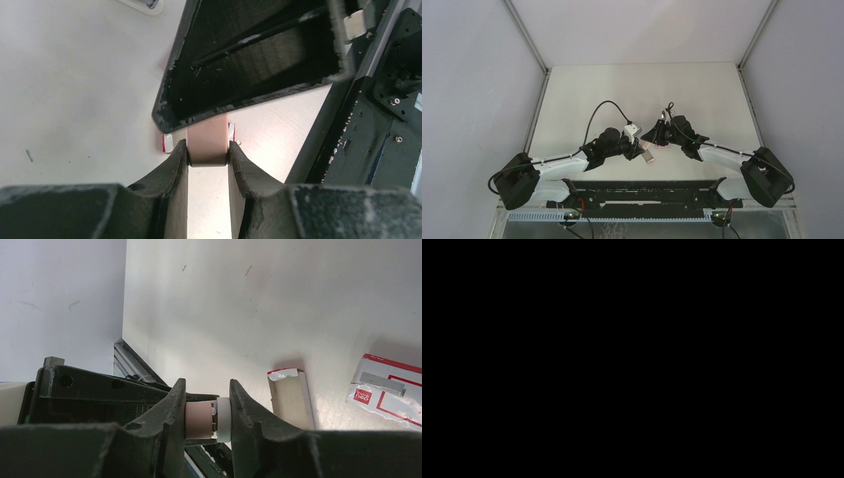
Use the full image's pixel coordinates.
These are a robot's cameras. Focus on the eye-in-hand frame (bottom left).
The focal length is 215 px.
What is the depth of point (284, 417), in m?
0.224
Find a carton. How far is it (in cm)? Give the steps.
Location: (393, 394)
Opposite edges: (383, 416), (400, 363)
Size in the image = √((400 − 383)² + (416 − 363)²) = 56 px
Real size ≈ 3.9 cm
Distance from the camera = focal length × real size ÷ size in the image = 215 × 3.9 ÷ 56 = 15.0 cm
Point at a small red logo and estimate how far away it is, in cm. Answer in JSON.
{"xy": [363, 396], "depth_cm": 15.7}
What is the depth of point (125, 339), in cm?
61.8
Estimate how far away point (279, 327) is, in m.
0.223
